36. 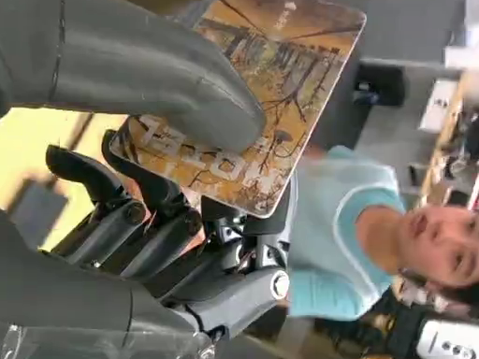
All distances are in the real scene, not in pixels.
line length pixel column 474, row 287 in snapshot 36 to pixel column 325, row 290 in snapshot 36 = 27.1 centimeters
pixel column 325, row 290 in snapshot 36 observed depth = 80.9 centimeters
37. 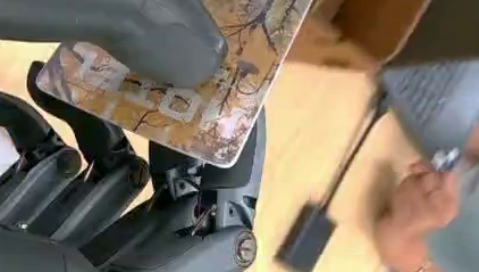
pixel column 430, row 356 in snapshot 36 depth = 164.1 centimeters
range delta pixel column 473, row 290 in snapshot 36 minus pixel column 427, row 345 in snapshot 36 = -95.6 centimeters
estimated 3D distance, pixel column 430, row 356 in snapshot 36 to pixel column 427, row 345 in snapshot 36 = 4.7 centimeters
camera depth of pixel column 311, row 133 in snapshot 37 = 47.6 centimeters
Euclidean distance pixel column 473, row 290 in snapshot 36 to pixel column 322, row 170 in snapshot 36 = 37.5 centimeters
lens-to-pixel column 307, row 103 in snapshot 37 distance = 45.9 centimeters
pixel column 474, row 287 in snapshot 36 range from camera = 69.0 centimeters
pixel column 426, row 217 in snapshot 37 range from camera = 53.9 centimeters
